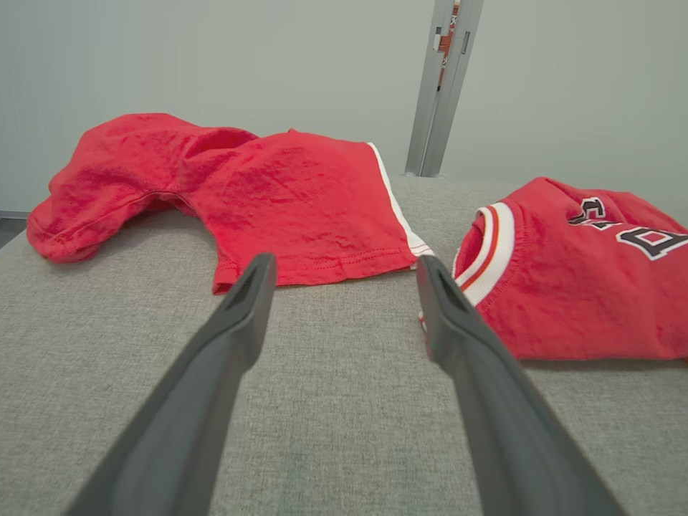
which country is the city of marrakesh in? marrakesh is in morocco.
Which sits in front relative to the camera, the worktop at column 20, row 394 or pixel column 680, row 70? The worktop at column 20, row 394
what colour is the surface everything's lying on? grey
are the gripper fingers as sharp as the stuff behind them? no, they're blurrier
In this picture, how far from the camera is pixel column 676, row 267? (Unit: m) 0.211 metres
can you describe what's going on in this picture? two red pieces of clothing with white trim are lying on a grey, fabric-like surface, one on the left and one on the right. the one on the right has dark lettering outlined in white. two dark gripper fingers reach in from the bottom, and there's a pale wall or panel behind with a grey metal post.
